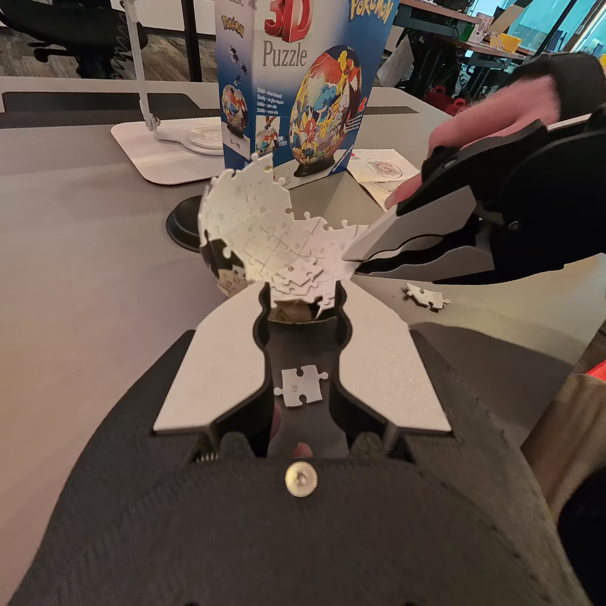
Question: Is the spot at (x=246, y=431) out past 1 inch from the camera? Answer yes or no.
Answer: yes

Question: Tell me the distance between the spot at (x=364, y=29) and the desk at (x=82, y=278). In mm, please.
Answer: About 360 millimetres, straight-line.

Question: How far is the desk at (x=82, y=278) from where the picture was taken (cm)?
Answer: Roughly 20.8 centimetres.

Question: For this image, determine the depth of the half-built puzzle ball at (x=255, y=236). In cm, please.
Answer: The camera is 19.3 centimetres from the half-built puzzle ball at (x=255, y=236).

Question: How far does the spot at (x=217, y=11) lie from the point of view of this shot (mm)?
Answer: 204 millimetres, roughly.

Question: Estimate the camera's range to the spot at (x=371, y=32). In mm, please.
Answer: Somewhere near 268 millimetres.

